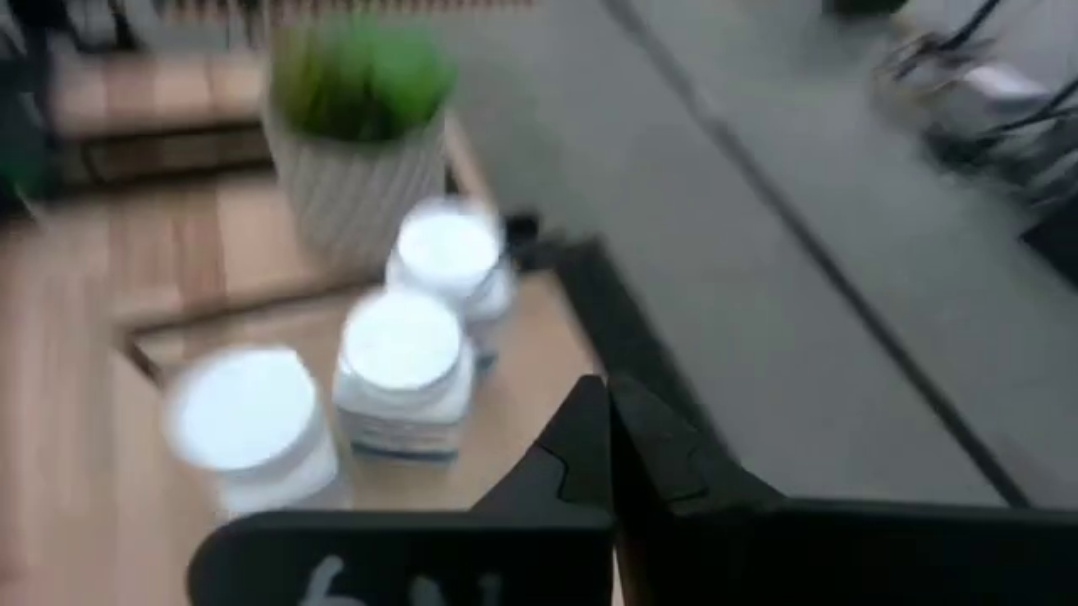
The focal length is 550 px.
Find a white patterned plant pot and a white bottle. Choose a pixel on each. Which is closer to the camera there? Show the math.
White patterned plant pot: pixel (354, 186), depth ≈ 38.4 cm
White bottle: pixel (406, 361), depth ≈ 17.0 cm
Compare the depths: 17.0 < 38.4
Answer: white bottle
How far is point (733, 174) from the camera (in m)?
1.81
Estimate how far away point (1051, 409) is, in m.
1.52
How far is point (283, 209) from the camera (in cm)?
47.4
